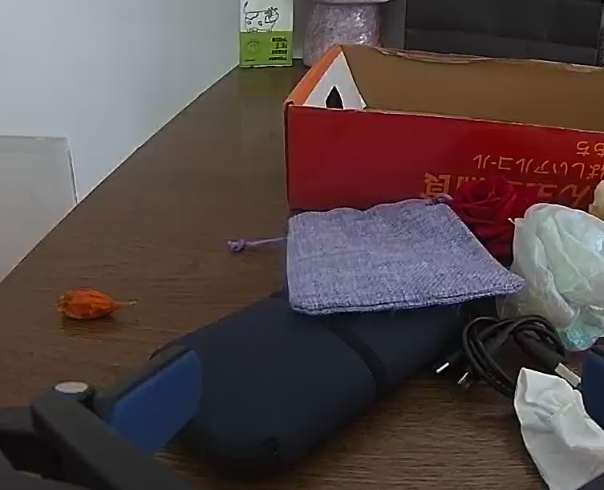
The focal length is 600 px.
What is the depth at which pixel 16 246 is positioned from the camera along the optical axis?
1136 millimetres

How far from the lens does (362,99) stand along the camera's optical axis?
57.3 cm

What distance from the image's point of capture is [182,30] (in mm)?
881

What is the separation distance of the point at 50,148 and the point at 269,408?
3.128 feet

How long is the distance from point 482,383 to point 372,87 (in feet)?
1.260

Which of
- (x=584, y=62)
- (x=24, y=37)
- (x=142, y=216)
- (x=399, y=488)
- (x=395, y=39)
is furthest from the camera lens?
(x=24, y=37)

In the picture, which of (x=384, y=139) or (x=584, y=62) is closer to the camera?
(x=384, y=139)

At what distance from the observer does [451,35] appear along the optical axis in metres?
0.709

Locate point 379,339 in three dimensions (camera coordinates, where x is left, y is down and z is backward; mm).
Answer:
(-30, 37, -234)

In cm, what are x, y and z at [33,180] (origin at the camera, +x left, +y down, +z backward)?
(51.4, -11.4, -105.5)

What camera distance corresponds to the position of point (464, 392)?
0.244m

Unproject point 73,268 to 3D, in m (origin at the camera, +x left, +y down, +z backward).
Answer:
(0.136, 0.015, -0.337)

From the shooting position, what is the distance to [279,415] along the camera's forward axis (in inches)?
8.12

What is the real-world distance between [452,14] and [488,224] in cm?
48.6

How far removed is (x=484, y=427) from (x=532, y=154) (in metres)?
0.186

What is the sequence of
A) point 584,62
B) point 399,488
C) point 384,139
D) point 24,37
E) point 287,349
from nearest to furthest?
point 399,488 < point 287,349 < point 384,139 < point 584,62 < point 24,37

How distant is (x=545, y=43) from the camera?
68.8 centimetres

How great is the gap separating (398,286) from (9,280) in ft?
0.746

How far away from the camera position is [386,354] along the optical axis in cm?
23.1

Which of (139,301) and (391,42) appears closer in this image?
(139,301)

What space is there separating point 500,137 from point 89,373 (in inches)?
10.25

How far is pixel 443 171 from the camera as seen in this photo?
0.358 meters

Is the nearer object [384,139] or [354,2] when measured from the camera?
[384,139]
